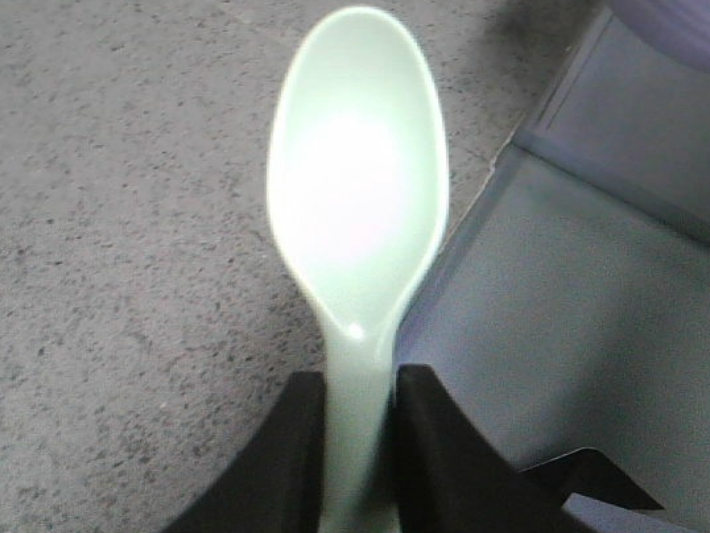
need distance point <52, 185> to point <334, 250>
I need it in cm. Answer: Somewhere around 22.9 centimeters.
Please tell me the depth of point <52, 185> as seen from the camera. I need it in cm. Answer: Approximately 30.1 centimeters.
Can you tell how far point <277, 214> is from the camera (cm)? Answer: The depth is 12.1 centimeters.
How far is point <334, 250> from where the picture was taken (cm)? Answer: 11.9 centimeters.
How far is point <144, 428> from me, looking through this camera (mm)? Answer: It's 255 millimeters away.
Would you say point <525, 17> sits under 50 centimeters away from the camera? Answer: Yes.
